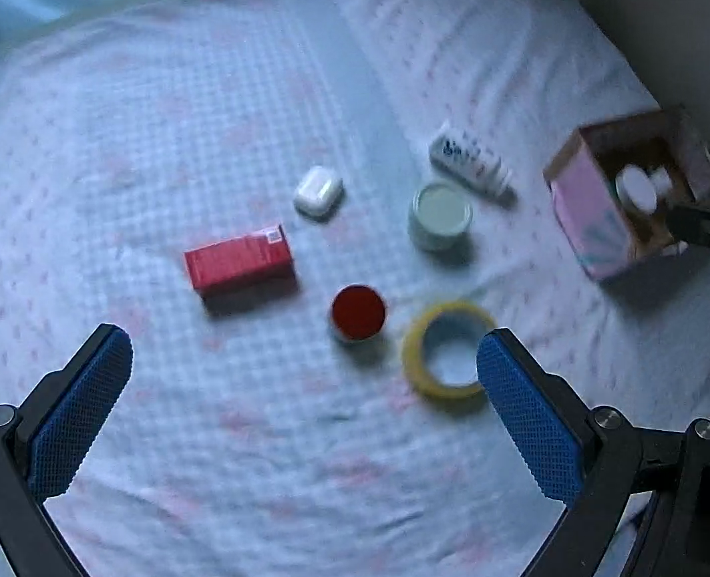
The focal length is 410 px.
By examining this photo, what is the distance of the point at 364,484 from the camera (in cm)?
36.8

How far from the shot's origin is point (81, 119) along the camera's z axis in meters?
0.438

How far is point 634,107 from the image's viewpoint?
22.56 inches

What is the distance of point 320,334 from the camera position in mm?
410

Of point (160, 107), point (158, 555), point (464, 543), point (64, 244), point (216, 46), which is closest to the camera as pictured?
point (158, 555)

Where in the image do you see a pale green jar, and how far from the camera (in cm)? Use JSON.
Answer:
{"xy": [441, 216], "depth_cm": 42.7}

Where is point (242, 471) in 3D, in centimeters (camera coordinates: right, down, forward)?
(-10.1, 17.9, 35.8)

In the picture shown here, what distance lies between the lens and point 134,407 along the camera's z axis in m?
0.358

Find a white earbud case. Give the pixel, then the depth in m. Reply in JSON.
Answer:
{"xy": [318, 194], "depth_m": 0.438}

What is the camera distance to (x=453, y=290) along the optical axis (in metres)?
0.444

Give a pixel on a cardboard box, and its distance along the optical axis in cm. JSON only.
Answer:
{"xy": [634, 192], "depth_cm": 44.6}

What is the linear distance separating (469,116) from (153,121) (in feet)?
1.395

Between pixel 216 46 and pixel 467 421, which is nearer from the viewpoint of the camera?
pixel 467 421

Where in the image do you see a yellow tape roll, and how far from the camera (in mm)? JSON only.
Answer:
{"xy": [448, 350], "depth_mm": 423}

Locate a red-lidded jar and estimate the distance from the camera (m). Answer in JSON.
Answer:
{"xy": [358, 312], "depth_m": 0.387}

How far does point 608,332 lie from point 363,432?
32.0 cm

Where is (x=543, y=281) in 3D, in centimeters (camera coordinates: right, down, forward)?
(22.6, -0.1, 46.0)

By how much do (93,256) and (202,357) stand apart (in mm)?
173

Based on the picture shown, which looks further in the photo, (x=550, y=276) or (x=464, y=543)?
(x=550, y=276)

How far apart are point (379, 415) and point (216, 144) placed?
35.8 cm

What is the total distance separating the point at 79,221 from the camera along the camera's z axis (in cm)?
40.2

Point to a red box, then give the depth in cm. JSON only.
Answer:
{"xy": [240, 264], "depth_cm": 38.3}

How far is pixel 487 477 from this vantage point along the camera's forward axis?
381 millimetres
